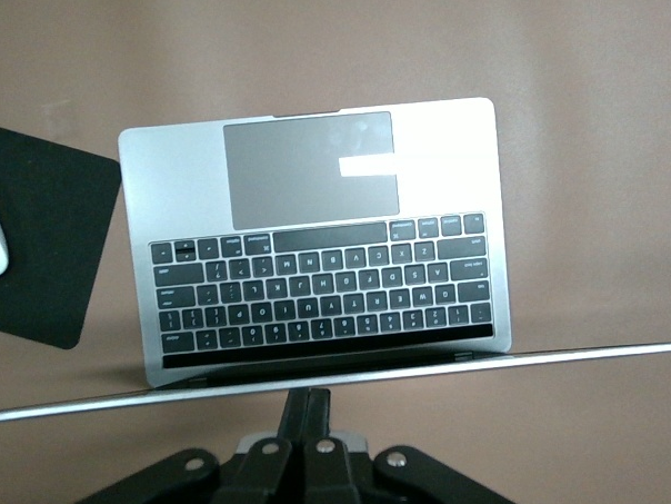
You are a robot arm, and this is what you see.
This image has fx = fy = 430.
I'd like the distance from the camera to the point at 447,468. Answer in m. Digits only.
0.105
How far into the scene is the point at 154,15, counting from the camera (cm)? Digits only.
34.6
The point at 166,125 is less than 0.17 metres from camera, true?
no
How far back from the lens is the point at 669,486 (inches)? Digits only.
14.5
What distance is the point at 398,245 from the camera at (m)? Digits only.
0.351
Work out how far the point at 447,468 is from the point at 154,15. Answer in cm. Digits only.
38.5
